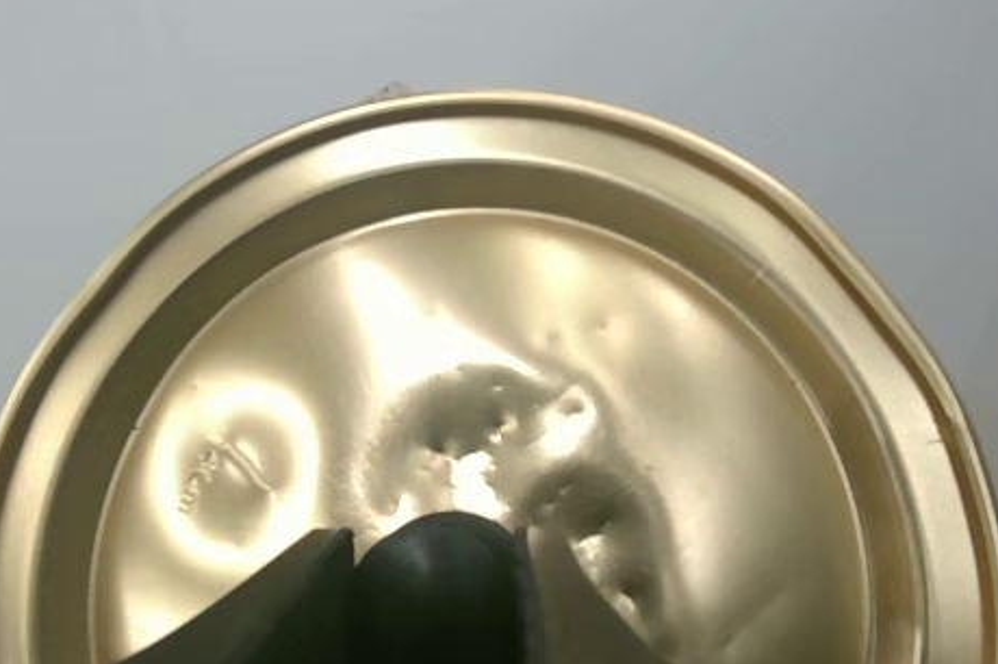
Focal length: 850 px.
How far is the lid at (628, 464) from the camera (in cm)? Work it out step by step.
True size ≈ 15.7 cm
Edges: (24, 375), (994, 519)
Size in the image = √((994 − 24)² + (519 − 375)²) = 981 px
Depth = focal length × true size / size in the image = 850 × 15.7 / 981 = 13.6 cm
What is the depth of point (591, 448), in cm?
14.1
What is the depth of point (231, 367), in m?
0.148
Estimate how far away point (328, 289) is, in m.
0.149
